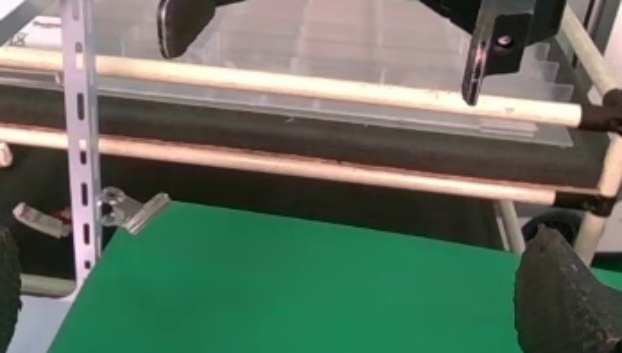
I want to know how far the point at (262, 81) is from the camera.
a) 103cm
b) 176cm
a) 103cm
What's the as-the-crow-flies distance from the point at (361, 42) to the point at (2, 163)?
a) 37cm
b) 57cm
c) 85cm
c) 85cm
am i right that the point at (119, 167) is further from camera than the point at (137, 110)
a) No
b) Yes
b) Yes
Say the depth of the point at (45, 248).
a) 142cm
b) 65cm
a) 142cm
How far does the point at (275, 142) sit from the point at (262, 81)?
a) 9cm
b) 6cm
a) 9cm
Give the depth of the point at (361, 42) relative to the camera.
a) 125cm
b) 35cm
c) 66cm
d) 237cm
a) 125cm
